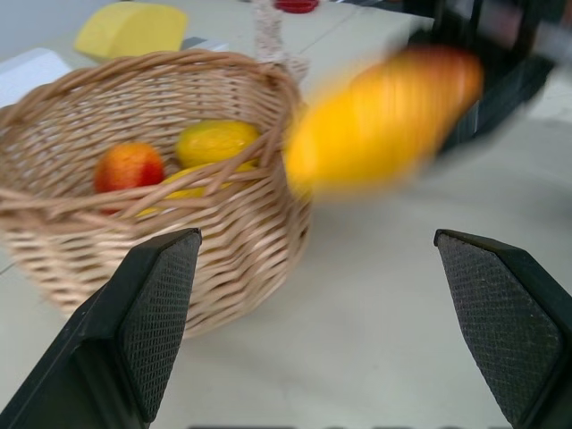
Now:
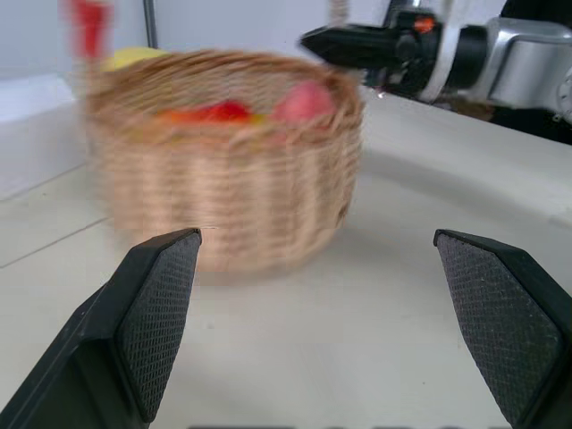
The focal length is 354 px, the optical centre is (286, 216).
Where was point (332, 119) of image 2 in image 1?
moved
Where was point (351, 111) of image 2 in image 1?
moved
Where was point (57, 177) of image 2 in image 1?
hidden
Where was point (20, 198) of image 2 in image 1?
hidden
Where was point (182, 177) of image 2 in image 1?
moved
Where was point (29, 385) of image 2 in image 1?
on the gripper
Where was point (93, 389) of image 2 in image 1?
on the gripper
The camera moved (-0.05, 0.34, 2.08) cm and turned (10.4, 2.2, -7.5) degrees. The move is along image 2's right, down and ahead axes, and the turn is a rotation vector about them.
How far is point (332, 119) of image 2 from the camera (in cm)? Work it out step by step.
Match in image 1: it moved, so can't triangulate
Depth by eye ≈ 21.1 cm
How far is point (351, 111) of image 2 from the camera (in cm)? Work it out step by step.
Match in image 1: it moved, so can't triangulate
Depth by eye ≈ 22.7 cm
